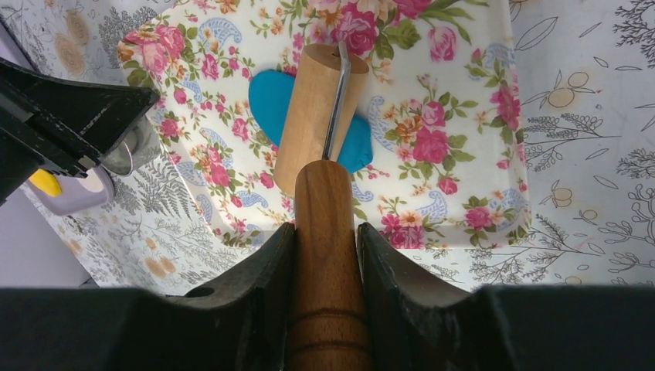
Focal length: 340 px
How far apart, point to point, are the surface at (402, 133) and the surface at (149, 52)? Approximately 9.1 in
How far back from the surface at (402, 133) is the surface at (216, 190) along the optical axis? Approximately 4.6 in
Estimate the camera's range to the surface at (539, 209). Approximately 8.4 in
